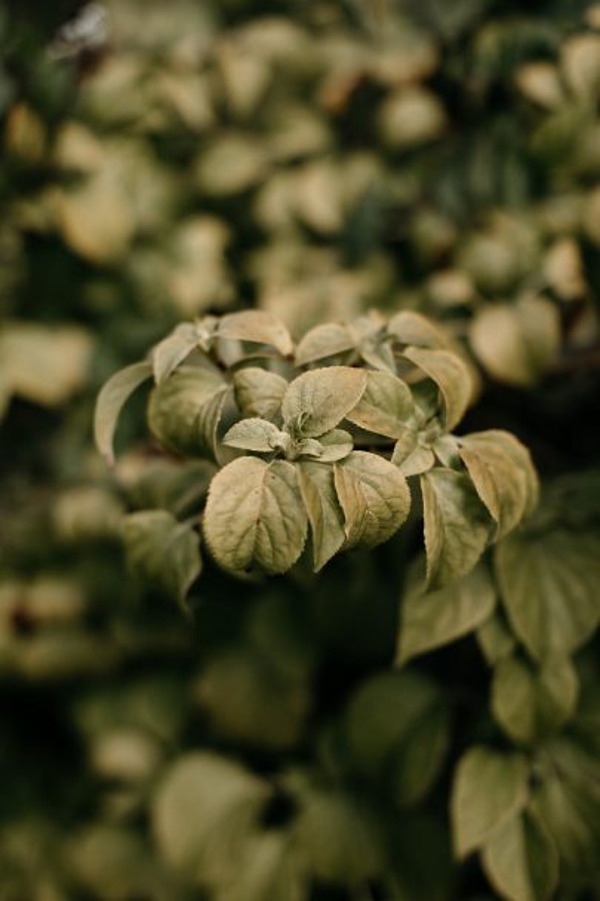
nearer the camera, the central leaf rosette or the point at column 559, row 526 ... The central leaf rosette
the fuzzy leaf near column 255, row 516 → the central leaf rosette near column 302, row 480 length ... 24mm
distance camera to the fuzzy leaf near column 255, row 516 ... 541mm
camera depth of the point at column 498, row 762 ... 706mm
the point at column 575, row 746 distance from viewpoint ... 713mm
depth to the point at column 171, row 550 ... 640mm
